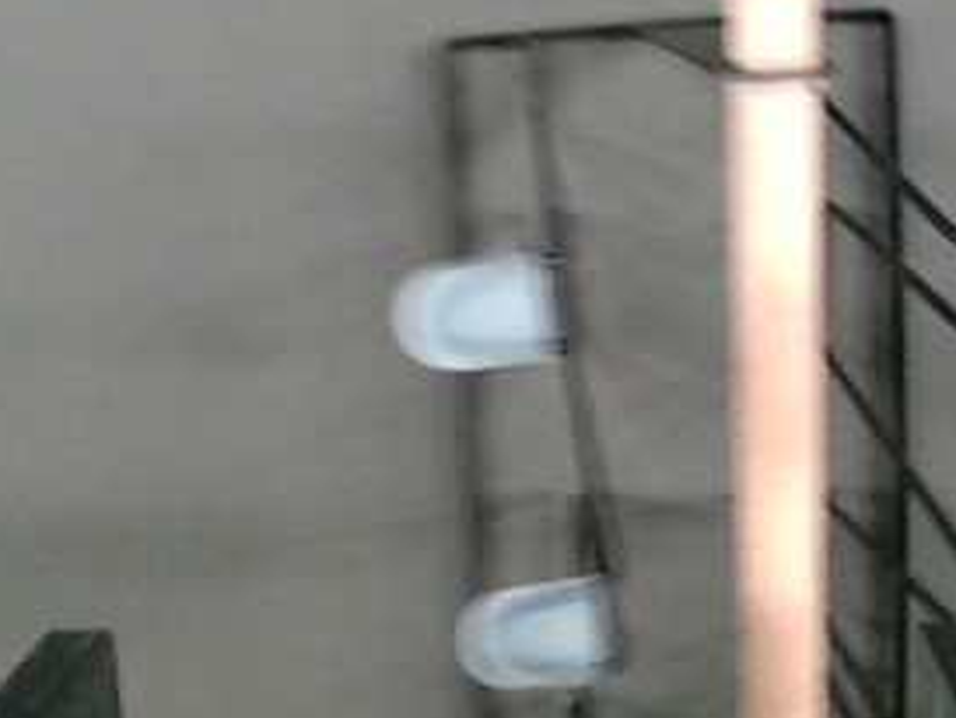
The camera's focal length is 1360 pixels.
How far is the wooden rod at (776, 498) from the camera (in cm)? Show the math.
Actual span ≈ 1.4 cm
Endpoints: (735, 499), (823, 498)
Span in pixels = √((823 − 735)² + (499 − 498)²) = 88 px
Depth = focal length × actual span / span in pixels = 1360 × 1.4 / 88 = 21.6 cm
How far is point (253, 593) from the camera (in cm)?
40.7
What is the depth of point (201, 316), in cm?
39.6
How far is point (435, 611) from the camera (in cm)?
41.2
